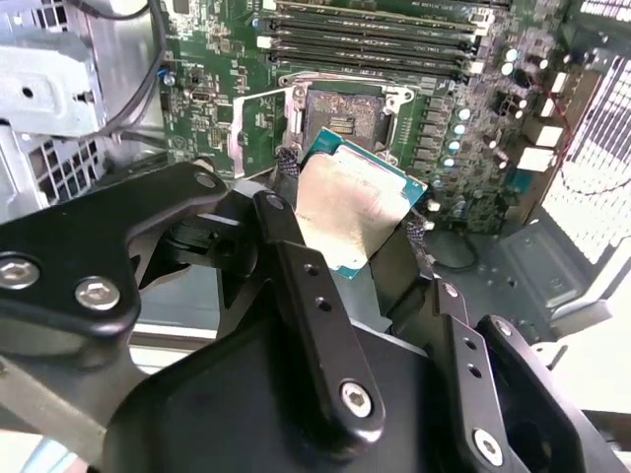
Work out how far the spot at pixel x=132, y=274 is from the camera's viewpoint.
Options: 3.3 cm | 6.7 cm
6.7 cm
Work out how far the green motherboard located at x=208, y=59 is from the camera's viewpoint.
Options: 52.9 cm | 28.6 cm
28.6 cm
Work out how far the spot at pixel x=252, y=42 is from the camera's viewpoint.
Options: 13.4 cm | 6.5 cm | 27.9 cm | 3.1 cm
27.9 cm
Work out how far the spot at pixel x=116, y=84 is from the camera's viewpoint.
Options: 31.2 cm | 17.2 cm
31.2 cm
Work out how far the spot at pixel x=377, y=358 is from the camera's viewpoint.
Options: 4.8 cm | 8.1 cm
8.1 cm
